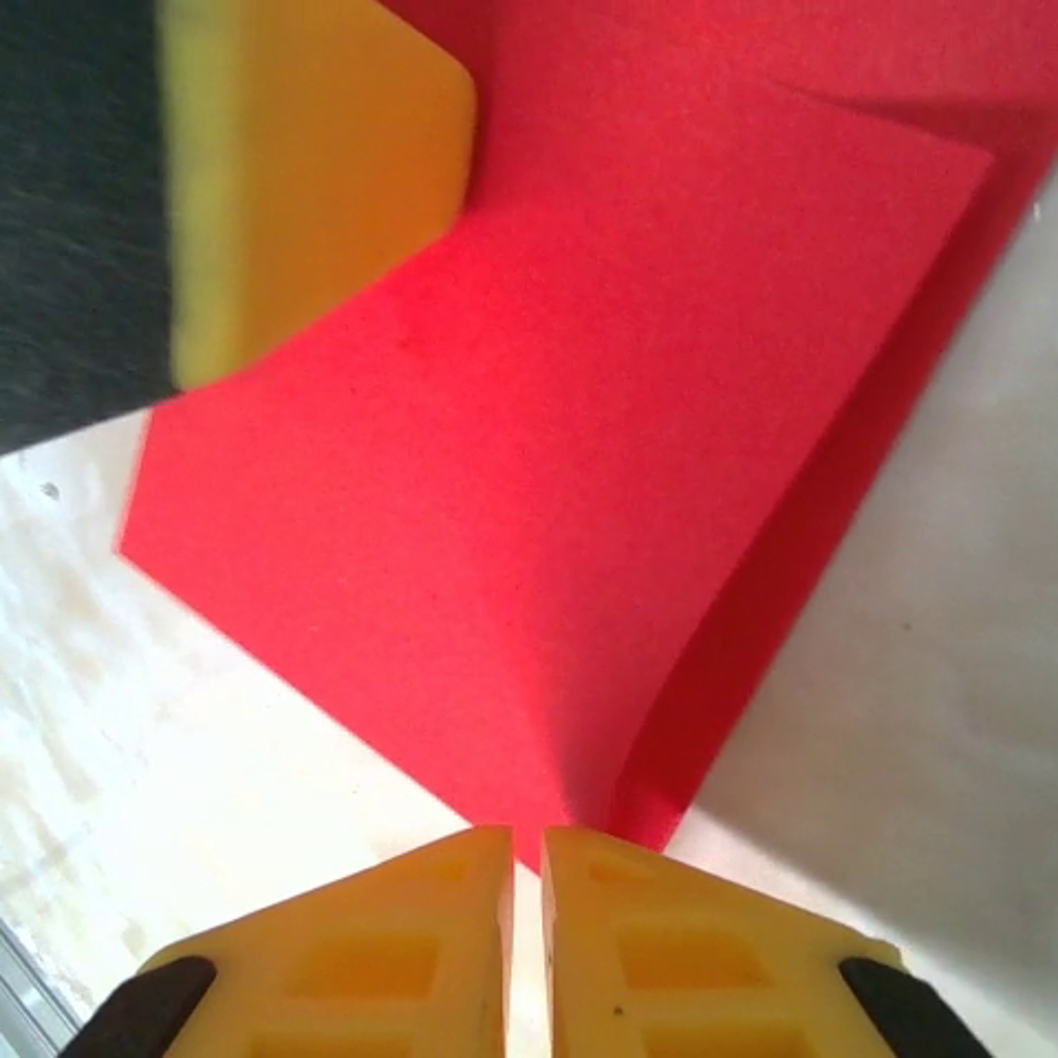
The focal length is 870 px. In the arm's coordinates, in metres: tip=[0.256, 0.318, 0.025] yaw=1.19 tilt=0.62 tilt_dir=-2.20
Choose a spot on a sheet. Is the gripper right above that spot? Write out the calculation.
Sheet: at (547, 441)
Going straight down, the gripper lands at: (605, 794)
Offset right in the picture ≈ -0.008 m
Offset up in the picture ≈ 0.043 m
Picture right, in the arm's axes = (cos(yaw), sin(yaw)) = (cos(1.19), sin(1.19)) = (0.372, 0.928)
Picture up, in the arm's axes = (-sin(yaw), cos(yaw)) = (-0.928, 0.372)
Move = offset right * picture right + offset up * picture up = -0.008 * (0.372, 0.928) + 0.043 * (-0.928, 0.372) = (-0.043, 0.009) m
New position = tip + move = (0.256, 0.318) + (-0.043, 0.009) = (0.213, 0.327) m
Length of the move = sqrt((-0.043)^2 + 0.009^2) = 0.044 m
Lined up (within 0.02 m)? 0.044 >= 0.02, so no
